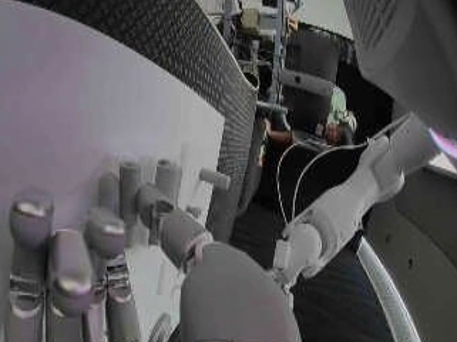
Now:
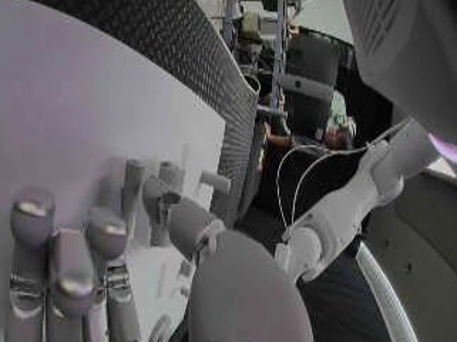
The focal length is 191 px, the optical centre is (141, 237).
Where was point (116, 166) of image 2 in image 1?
[114, 165]
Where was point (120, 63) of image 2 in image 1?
[116, 63]
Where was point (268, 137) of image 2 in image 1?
[268, 133]
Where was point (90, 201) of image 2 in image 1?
[89, 200]
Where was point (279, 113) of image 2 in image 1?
[279, 109]
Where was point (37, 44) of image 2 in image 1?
[33, 47]
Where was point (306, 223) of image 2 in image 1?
[306, 219]
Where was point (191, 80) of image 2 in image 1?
[189, 78]
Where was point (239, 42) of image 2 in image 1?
[238, 38]
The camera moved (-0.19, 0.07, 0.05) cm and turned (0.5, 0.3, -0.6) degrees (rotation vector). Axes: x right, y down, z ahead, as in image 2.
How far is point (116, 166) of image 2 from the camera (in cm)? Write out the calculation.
Match in image 1: (114, 165)
Lens distortion: too large to triangulate
Estimated depth ≈ 13.8 cm
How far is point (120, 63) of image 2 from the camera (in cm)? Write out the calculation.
Match in image 1: (116, 63)
Lens distortion: too large to triangulate
Estimated depth ≈ 11.2 cm
